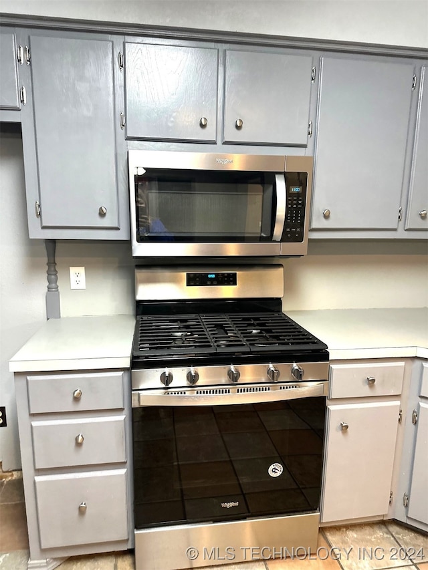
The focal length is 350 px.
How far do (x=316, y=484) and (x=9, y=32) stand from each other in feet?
7.21

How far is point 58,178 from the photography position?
4.79 feet

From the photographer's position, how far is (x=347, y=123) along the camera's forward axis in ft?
5.24

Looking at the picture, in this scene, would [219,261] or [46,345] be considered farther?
[219,261]

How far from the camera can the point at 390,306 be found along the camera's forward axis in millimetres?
2141

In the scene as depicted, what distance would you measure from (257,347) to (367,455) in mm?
730

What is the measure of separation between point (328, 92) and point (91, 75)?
101cm

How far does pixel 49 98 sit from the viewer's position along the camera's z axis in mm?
1397

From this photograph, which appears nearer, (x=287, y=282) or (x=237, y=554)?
(x=237, y=554)

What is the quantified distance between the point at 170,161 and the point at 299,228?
65 cm

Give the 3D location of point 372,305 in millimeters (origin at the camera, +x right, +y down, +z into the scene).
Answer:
(964, 126, 2119)

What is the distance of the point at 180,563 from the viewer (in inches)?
56.3

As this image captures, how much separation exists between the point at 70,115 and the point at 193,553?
1.86 m

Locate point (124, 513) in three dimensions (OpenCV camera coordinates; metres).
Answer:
(-0.36, 0.92, 1.40)

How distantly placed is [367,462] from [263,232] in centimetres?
111

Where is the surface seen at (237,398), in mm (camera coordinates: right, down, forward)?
(90, 432, 1328)

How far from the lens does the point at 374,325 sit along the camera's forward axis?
175cm

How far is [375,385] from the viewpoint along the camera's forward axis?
58.1 inches

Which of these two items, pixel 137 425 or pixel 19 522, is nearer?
pixel 137 425

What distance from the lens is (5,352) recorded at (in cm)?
185

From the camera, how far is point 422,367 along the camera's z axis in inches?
58.4
